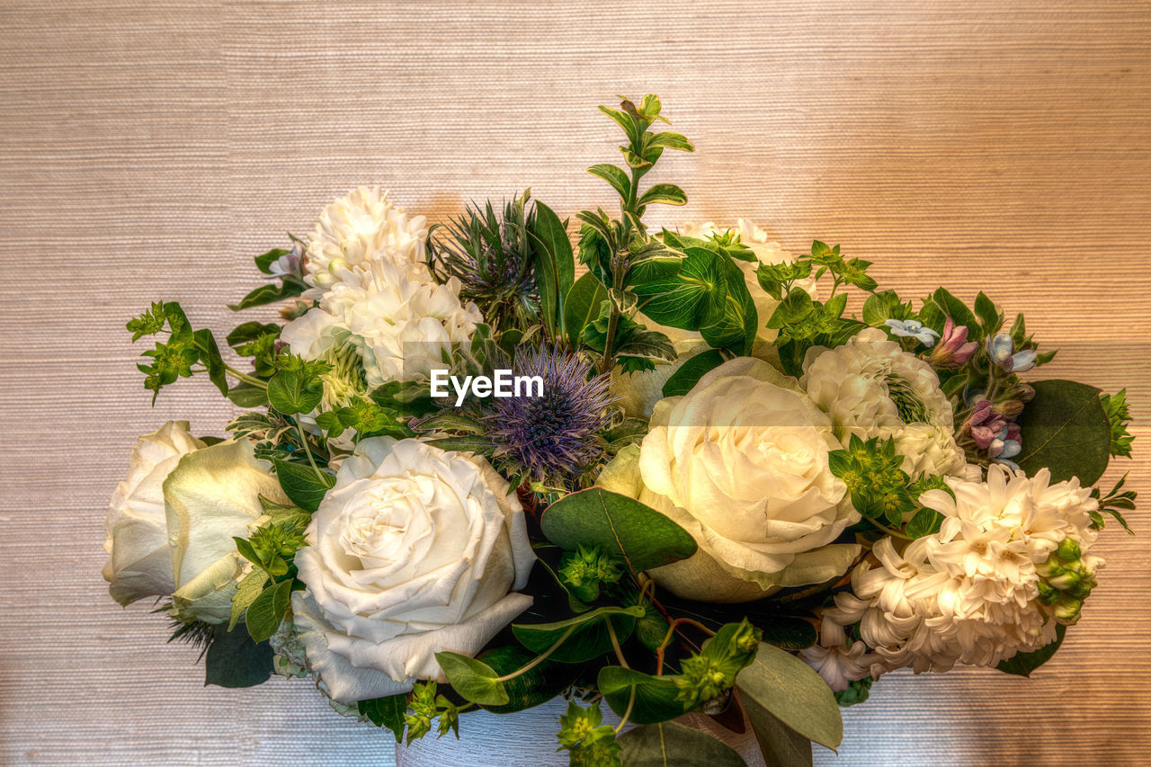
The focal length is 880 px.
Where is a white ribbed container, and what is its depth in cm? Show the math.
Position in the image: (534, 739)
Opposite edges: (396, 746), (748, 733)
Span in the image = sqrt((748 - 396)^2 + (746 - 733)^2) = 352 px
Actual span: about 13.5 cm
Depth = focal length * actual span / span in the image = 880 * 13.5 / 352 = 33.8 cm
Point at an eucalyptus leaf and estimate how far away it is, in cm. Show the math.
Position in the image: (616, 529)
Opposite edges: (545, 512), (695, 548)
Span in the image = sqrt((695 - 545)^2 + (548 - 512)^2) = 154 px
Actual span: about 5.1 cm
Depth = focal length * actual span / span in the image = 880 * 5.1 / 154 = 29.1 cm
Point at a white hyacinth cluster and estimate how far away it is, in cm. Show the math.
Position in the image: (968, 581)
Opposite edges: (814, 665), (1097, 507)
Span in the image = sqrt((1097 - 814)^2 + (665 - 507)^2) = 324 px
Actual span: about 11.1 cm
Depth = focal length * actual span / span in the image = 880 * 11.1 / 324 = 30.1 cm
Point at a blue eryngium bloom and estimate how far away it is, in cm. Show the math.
Position in the image: (551, 419)
Opposite edges: (529, 480), (575, 355)
Span in the image = sqrt((575 - 529)^2 + (480 - 355)^2) = 133 px
Actual span: about 4.8 cm
Depth = focal length * actual span / span in the image = 880 * 4.8 / 133 = 31.8 cm
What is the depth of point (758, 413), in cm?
30.8
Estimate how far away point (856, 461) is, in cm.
30.3
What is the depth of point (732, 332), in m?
0.330
